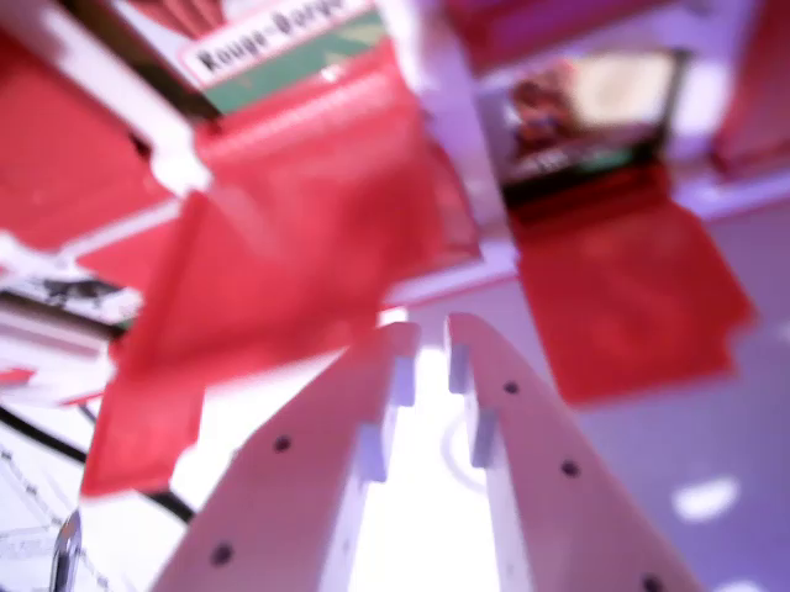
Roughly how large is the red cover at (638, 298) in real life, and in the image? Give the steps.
Actual size: about 3.5 cm
Edge pixels: (599, 180), (666, 382)
Size in the image = sqrt((666 - 599)^2 + (382 - 180)^2) = 213 px
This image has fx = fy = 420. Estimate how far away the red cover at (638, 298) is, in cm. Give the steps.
Distance = focal length * actual size / size in the image = 420 * 3.5 / 213 = 6.9 cm
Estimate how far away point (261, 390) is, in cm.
12.4
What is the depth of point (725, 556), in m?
0.119
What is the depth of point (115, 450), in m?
0.089
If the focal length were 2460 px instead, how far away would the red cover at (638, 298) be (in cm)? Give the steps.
Distance = focal length * actual size / size in the image = 2460 * 3.5 / 213 = 40.4 cm
